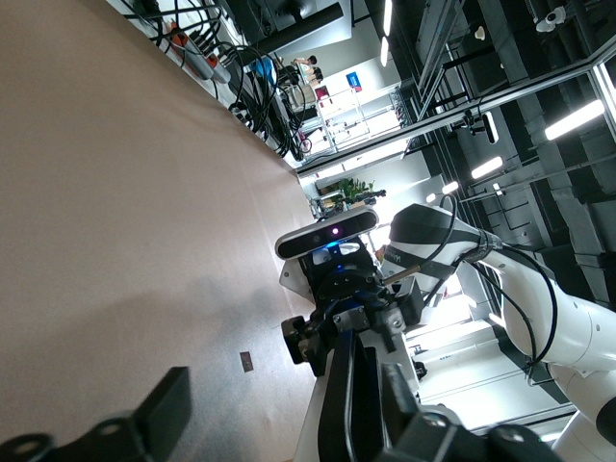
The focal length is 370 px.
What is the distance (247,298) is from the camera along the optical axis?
1.784 ft

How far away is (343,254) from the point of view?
362mm

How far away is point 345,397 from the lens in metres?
0.178

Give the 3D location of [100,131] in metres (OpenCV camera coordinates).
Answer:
(-0.192, -0.095, 0.338)

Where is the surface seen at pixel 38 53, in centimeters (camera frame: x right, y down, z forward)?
(-21.7, -14.5, 29.4)

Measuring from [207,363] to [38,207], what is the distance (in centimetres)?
21.2

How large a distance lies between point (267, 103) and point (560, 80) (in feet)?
3.788

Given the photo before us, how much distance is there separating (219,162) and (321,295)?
1.262 ft

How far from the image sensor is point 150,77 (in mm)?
484

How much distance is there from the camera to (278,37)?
3.748ft

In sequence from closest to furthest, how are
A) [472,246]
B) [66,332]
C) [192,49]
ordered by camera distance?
[66,332] → [472,246] → [192,49]

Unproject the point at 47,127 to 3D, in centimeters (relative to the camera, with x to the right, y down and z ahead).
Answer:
(-19.7, -8.1, 27.6)

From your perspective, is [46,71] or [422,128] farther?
[422,128]

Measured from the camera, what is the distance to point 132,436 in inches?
4.13

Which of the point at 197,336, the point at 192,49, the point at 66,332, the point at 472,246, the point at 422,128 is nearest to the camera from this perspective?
the point at 66,332

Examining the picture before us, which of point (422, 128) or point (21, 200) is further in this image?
point (422, 128)

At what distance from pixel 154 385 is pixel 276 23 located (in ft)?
3.968

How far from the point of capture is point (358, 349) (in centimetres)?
25.3

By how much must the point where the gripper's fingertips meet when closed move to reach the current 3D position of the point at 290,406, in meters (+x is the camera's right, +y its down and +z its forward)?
(-0.021, 0.194, 0.392)

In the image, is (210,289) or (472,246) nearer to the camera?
(210,289)

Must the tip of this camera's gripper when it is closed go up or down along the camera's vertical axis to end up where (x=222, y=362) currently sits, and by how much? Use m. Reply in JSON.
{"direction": "down", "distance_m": 0.076}

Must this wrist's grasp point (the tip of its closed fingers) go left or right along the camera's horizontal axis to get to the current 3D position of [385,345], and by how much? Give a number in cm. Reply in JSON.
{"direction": "right", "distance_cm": 7.0}

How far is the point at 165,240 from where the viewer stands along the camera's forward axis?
38.1cm

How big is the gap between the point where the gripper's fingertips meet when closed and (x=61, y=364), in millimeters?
149

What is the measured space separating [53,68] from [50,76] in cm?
1.2

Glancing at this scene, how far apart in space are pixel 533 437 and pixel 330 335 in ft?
0.736

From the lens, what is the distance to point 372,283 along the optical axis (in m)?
0.335
